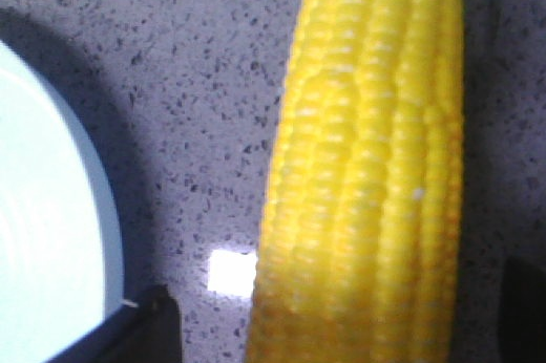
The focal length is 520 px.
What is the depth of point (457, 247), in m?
0.12
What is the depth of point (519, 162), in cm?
14.1
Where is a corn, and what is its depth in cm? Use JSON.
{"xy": [349, 339], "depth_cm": 10.3}
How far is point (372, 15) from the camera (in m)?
0.11
